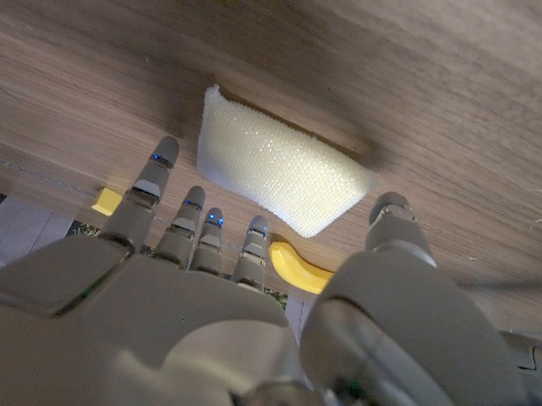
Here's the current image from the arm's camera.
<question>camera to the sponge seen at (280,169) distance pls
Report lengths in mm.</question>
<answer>Around 152 millimetres.</answer>
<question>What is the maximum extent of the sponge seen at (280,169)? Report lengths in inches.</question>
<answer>close to 4.1 inches</answer>
